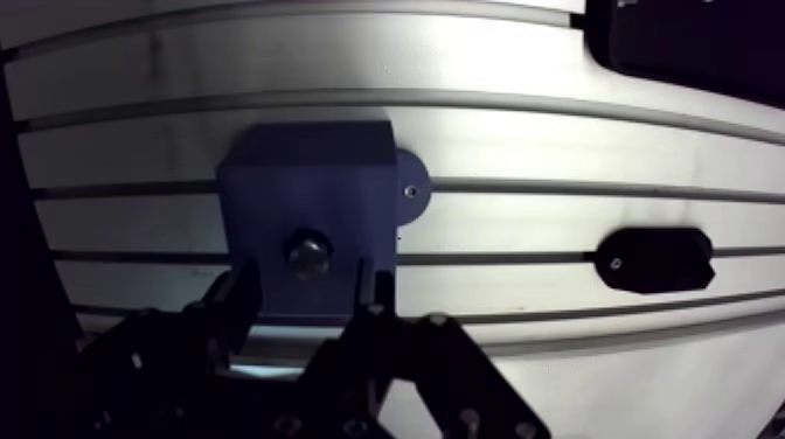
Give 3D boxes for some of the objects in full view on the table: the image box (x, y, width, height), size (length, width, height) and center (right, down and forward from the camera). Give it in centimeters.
black plastic part: [593, 228, 122, 66]; [9.7, 3.5, 3.9]; [18.4, 2.4, 26.2] cm

